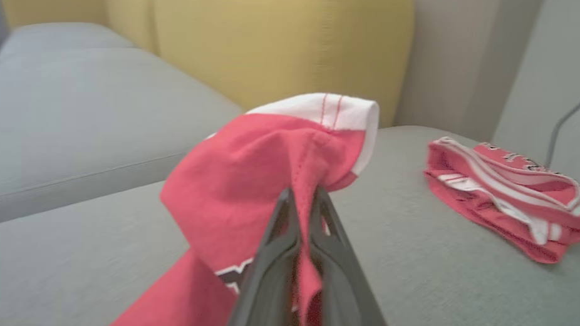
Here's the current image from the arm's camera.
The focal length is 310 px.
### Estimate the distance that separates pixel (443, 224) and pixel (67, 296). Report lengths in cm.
35.0cm

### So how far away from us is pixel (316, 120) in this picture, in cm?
10.8cm

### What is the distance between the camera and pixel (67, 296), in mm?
228mm

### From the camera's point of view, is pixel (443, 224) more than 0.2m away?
yes

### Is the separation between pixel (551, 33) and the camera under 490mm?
no

